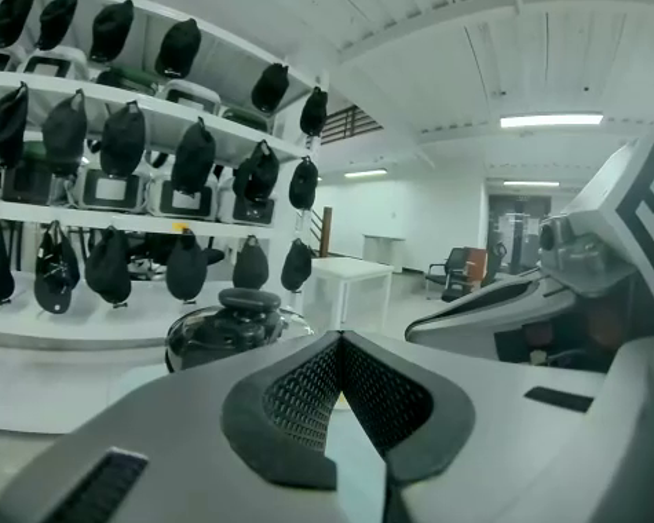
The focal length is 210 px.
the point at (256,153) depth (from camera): 770 millimeters
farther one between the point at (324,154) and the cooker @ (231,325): The point at (324,154)
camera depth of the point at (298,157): 953 millimeters
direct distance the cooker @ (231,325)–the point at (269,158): 737 millimeters
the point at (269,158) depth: 788 millimeters
